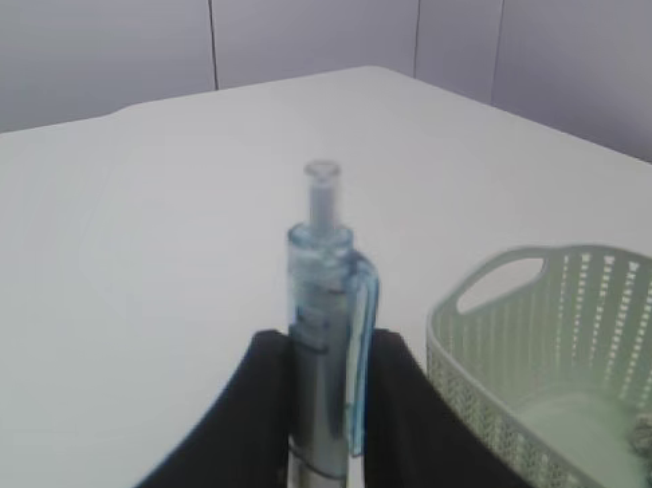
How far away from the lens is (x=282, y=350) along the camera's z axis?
11.1 cm

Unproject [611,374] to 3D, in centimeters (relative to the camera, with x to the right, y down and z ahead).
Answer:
(16.0, 7.3, 38.1)

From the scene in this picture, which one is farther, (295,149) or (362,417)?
(295,149)

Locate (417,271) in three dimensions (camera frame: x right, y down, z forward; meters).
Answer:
(0.071, 0.021, 0.511)

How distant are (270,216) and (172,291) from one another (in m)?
0.13

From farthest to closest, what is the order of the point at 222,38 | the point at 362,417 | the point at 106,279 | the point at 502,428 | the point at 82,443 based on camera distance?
1. the point at 222,38
2. the point at 106,279
3. the point at 82,443
4. the point at 502,428
5. the point at 362,417

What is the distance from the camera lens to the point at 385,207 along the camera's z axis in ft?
1.98

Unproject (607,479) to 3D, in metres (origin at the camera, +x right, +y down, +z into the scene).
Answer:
(0.138, 0.116, 0.338)

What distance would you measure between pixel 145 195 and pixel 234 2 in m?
0.47

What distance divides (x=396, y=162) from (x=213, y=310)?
305 millimetres

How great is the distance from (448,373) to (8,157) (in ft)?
1.93

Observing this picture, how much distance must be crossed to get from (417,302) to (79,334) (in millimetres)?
231

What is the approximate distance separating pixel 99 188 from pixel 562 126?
1.989 feet

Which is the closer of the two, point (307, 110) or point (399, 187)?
point (399, 187)

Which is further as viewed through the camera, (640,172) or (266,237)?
(640,172)

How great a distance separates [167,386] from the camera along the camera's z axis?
0.40 meters

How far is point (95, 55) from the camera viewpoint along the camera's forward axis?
900 millimetres

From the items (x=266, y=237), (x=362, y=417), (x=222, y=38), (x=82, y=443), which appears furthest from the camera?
(x=222, y=38)

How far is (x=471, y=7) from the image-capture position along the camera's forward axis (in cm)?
102.4

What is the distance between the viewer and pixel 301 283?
0.349 feet

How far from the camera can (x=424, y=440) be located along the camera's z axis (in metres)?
0.08

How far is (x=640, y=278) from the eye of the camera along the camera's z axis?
35.7 cm

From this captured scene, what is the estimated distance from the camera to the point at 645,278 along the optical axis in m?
0.35
